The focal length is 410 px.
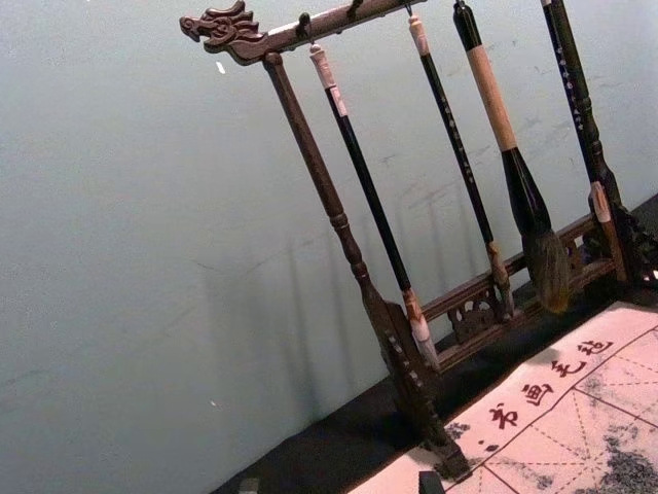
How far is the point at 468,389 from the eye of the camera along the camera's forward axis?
0.891 ft

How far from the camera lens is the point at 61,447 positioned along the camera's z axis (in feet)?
1.145

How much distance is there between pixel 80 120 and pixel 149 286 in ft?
0.474

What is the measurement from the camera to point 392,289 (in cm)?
41.8

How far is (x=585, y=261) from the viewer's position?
30.7 centimetres

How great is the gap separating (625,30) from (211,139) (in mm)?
483

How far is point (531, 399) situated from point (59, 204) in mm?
369

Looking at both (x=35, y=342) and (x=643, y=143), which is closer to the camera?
(x=35, y=342)

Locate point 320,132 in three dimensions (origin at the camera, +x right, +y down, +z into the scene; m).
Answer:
(-0.010, -0.101, 0.379)

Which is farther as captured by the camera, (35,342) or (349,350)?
(349,350)

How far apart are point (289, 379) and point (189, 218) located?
184 mm

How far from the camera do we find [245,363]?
0.389m

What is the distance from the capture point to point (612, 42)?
1.511 feet

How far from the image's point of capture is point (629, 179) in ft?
1.607

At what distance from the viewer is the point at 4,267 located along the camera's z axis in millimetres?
316

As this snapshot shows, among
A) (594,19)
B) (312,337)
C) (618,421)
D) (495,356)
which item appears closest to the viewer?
(618,421)

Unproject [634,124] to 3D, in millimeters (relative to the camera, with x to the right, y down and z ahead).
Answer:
(367, -141, 483)
